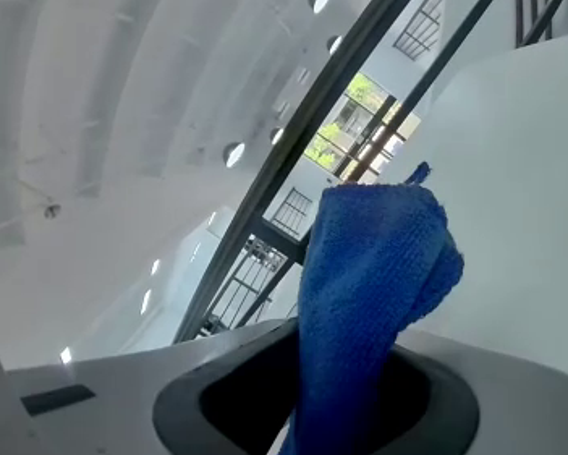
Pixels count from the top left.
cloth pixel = [373, 263]
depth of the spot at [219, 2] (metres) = 3.12
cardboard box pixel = Not visible
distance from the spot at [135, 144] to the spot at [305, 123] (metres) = 4.56
